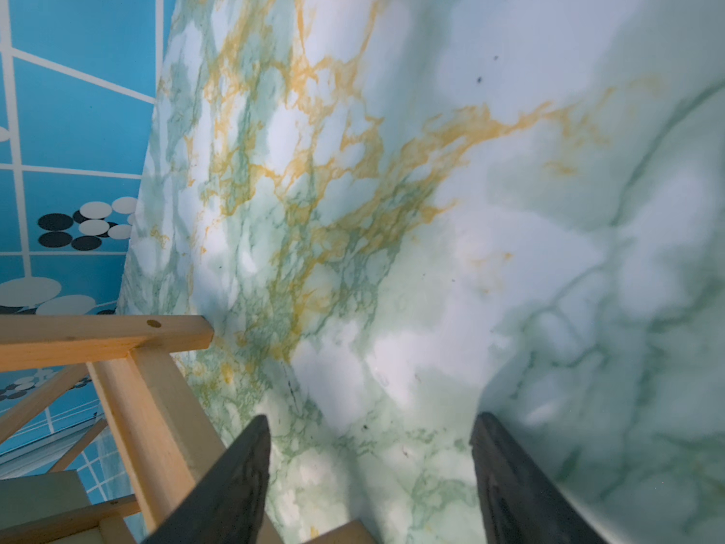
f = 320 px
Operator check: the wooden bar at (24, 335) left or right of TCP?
left
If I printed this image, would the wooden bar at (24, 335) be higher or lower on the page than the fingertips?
higher
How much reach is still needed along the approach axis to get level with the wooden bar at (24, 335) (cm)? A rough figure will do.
5
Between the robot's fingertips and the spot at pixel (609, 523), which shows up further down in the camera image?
the spot at pixel (609, 523)
